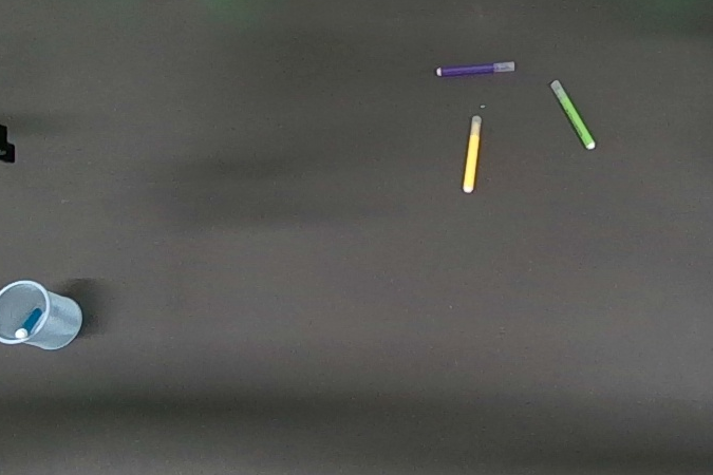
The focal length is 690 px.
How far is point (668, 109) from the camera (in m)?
1.135
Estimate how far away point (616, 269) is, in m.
1.049
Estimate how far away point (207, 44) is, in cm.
121.8
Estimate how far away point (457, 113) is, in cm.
115.5
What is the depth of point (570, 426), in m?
0.976
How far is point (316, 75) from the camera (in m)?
1.191
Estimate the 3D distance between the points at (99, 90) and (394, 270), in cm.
61.1
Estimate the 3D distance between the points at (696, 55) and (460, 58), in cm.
40.1
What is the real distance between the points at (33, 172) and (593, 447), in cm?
98.7
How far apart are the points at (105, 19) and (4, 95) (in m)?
0.216
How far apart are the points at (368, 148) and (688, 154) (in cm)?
51.8
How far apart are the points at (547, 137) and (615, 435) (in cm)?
46.3
